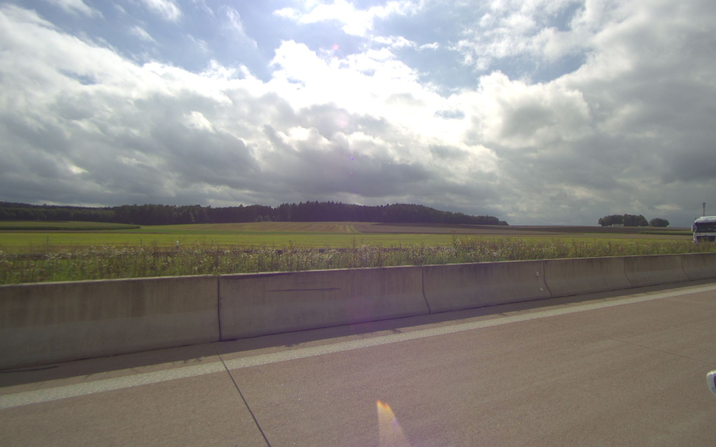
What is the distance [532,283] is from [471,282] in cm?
165

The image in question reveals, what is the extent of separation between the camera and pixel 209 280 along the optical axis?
5009 millimetres

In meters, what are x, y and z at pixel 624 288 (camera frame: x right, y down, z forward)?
(6.56, 1.54, 9.21)

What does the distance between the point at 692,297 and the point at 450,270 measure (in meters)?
5.79

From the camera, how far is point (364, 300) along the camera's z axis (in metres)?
6.12

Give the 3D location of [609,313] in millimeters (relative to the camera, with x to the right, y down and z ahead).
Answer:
(4375, 1512, 6509)

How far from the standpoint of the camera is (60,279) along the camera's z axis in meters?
4.26

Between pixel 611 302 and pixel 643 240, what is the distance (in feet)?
22.5

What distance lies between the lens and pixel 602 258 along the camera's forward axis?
9866 mm

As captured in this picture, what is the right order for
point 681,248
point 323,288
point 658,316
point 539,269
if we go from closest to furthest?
point 323,288 → point 658,316 → point 539,269 → point 681,248

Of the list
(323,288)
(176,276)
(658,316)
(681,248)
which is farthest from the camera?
(681,248)

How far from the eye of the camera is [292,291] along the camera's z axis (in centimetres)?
557

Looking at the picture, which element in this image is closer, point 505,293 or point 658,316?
point 658,316

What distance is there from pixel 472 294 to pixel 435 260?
993 millimetres

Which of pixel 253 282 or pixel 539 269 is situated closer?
pixel 253 282

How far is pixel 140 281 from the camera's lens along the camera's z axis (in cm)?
463

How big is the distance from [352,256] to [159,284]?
2.87 metres

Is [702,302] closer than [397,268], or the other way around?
[397,268]

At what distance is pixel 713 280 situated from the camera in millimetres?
10965

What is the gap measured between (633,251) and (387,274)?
8.61m

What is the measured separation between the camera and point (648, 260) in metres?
11.1

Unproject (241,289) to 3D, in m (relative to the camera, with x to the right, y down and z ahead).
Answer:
(-1.60, 0.87, 5.18)

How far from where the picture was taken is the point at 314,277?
18.9 feet
